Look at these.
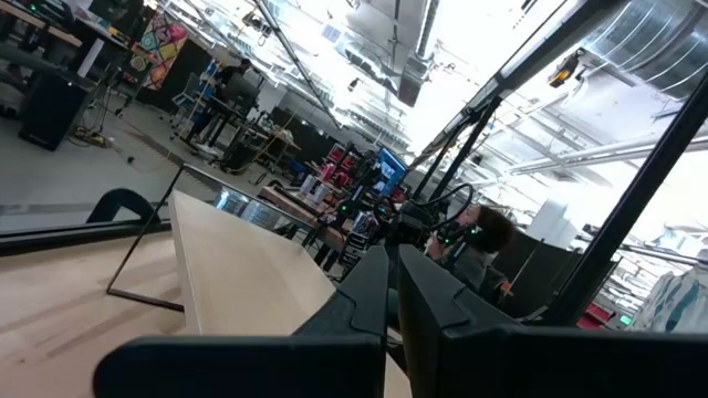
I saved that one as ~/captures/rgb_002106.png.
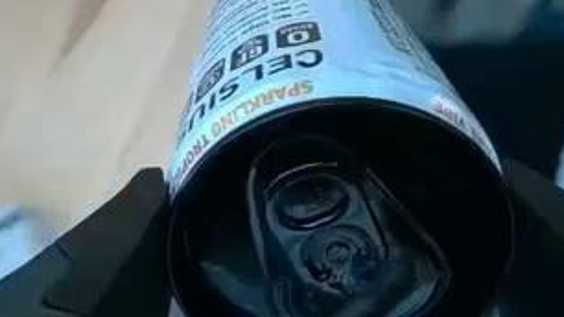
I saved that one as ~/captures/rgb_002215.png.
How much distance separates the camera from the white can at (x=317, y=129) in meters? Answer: About 0.1 m.
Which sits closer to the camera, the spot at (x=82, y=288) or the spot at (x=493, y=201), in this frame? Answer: The spot at (x=82, y=288).
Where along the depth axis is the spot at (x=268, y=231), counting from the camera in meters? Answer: About 0.1 m.
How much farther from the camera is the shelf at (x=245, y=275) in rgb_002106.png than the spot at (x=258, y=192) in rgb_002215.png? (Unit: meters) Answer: 0.2 m.
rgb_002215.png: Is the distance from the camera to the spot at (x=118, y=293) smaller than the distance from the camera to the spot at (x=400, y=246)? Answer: Yes.
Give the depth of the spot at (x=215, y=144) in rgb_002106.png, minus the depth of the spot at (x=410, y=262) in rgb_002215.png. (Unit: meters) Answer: 5.3 m.
